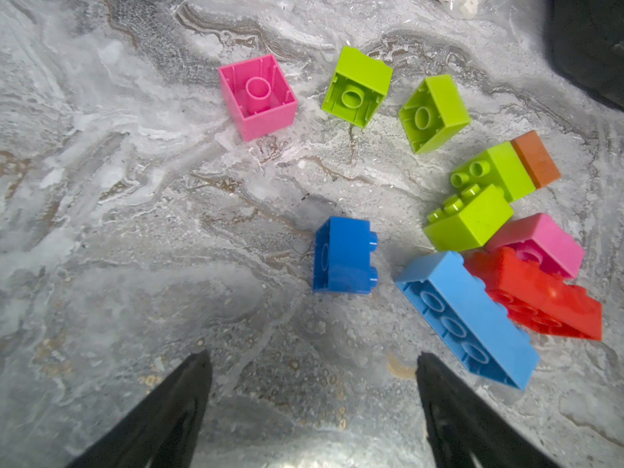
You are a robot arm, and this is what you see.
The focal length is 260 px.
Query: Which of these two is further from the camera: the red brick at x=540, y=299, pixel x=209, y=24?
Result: pixel x=209, y=24
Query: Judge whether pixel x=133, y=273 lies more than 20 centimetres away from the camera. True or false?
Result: False.
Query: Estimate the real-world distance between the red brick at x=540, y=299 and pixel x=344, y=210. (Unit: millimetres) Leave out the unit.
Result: 110
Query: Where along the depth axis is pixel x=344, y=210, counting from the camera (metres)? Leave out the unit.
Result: 0.157
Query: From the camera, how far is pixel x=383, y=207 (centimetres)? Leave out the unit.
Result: 16.3
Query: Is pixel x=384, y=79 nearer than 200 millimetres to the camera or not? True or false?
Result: True.
